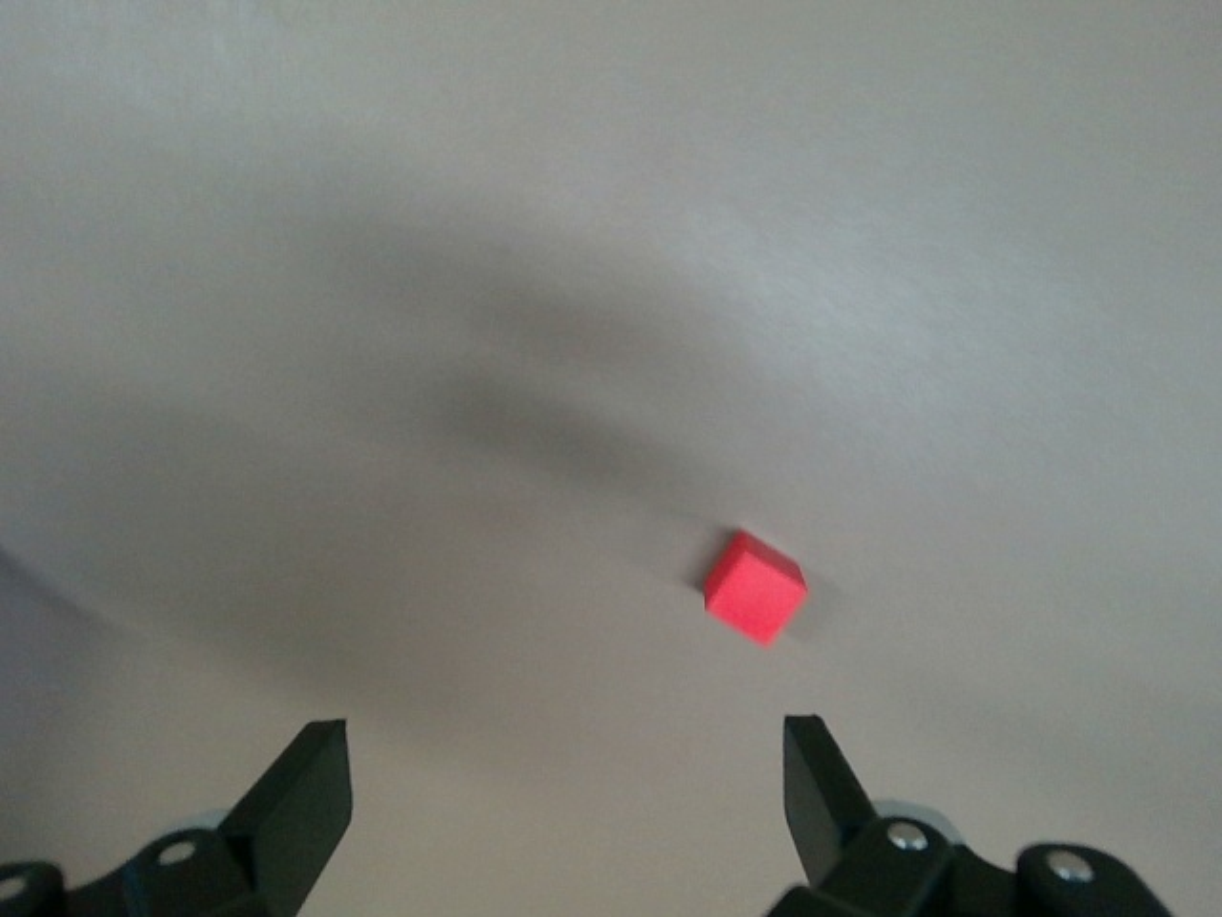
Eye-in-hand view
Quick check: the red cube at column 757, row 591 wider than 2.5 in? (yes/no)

no

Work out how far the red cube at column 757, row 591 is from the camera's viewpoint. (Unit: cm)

34.6 cm

